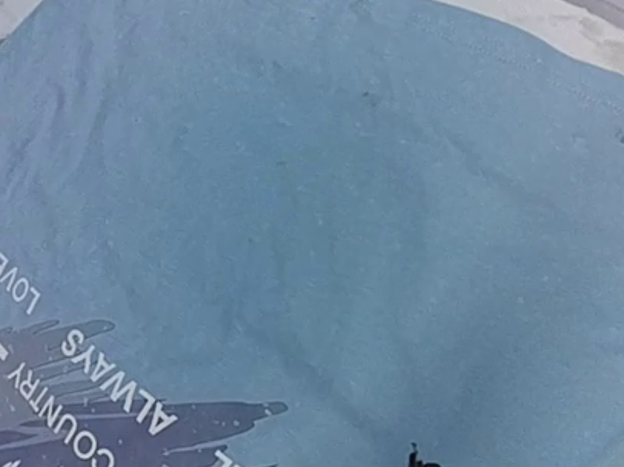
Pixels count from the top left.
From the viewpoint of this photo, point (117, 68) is twenty-eight centimetres away.
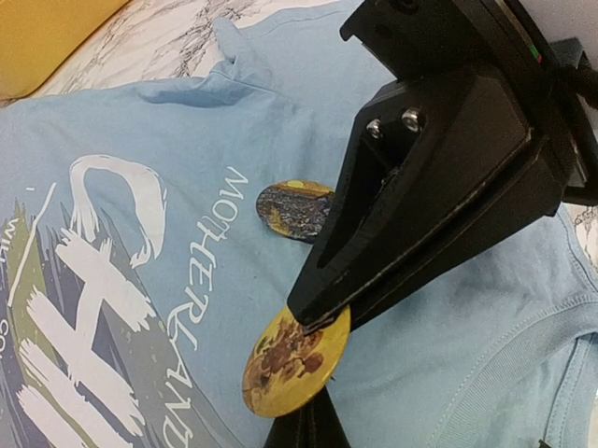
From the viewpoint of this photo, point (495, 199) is seven centimetres away.
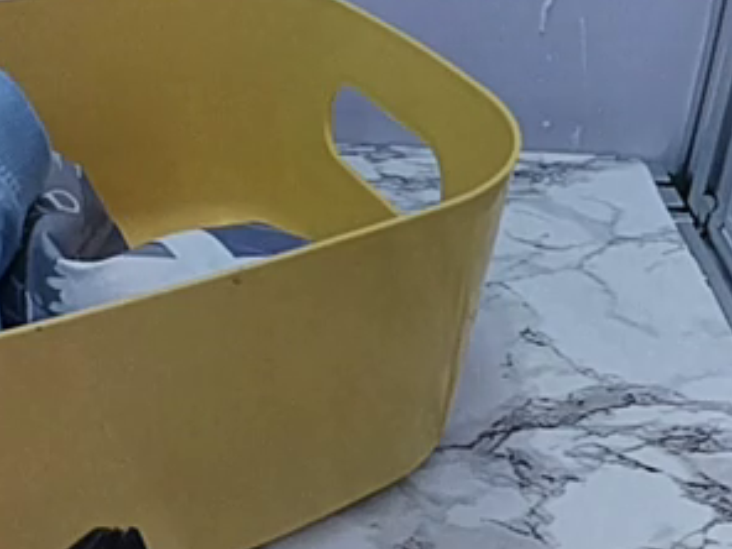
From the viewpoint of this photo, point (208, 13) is thirty-four centimetres away.
